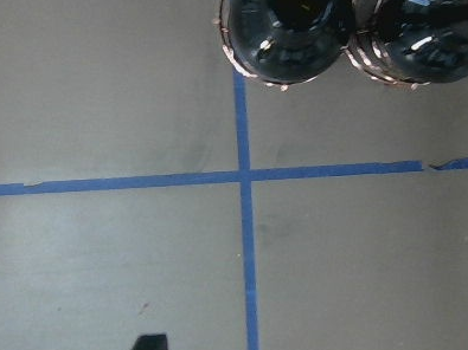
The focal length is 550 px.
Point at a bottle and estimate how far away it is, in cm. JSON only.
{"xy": [290, 7], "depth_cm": 28.4}
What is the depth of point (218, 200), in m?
0.47
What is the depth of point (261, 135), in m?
0.47
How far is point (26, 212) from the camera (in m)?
0.47
